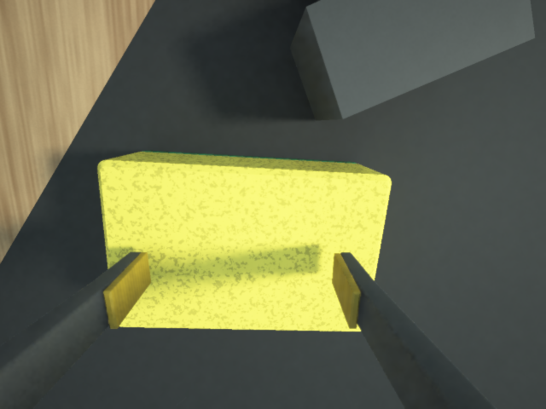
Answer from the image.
claw alignment to the block @ 397,46:
49 millimeters to the right, then 72 millimeters up
claw alignment to the sponge @ 241,236:
1 millimeter to the left, then 9 millimeters up
claw alignment to the spot at pixel 254,391:
0 millimeters to the right, then 112 millimeters down
claw alignment to the spot at pixel 499,116:
121 millimeters to the right, then 52 millimeters up
claw alignment to the spot at pixel 247,175:
2 millimeters to the right, then 32 millimeters up
remaining fingertip advance to the spot at pixel 254,391:
46 millimeters
remaining stroke from fingertips to the sponge @ 241,236:
7 millimeters
